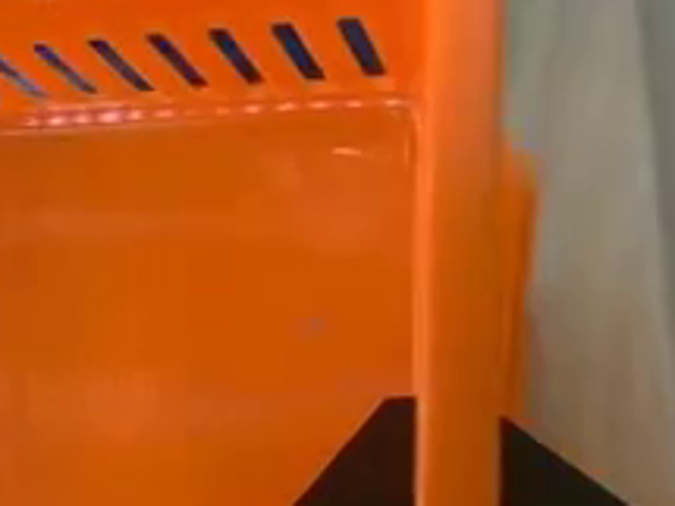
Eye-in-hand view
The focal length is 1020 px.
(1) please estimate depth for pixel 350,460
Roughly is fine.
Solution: 9cm
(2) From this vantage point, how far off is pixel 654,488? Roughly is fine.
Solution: 23cm
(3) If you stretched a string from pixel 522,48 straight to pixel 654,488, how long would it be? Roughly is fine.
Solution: 11cm
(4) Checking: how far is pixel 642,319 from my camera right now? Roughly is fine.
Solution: 24cm
